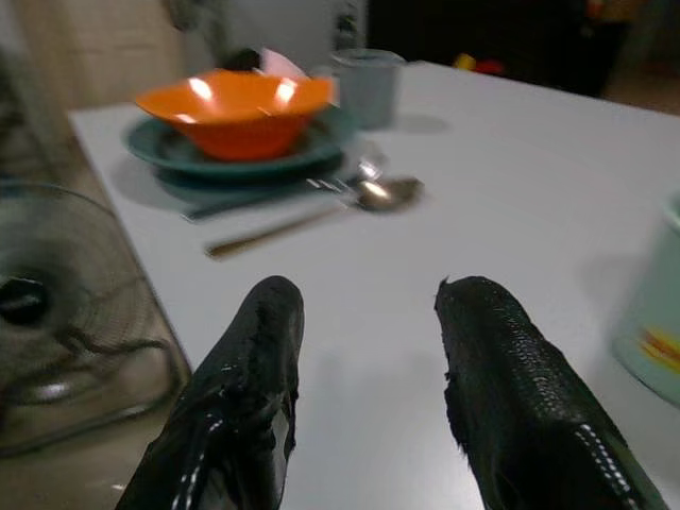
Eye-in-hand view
(1) Is the spot at [338, 122] less than 1000mm from the camera? Return a boolean.
Solution: true
(2) The spot at [191, 275] from the spot at [232, 281], distance? A rough figure will do.
Solution: ~30mm
(3) Looking at this photo, is the spot at [232, 281] or the spot at [219, 343] farther from where the picture was taken?
Solution: the spot at [232, 281]
(4) Quick one: depth of the spot at [606, 319]? A rough figure will do.
Solution: ~254mm
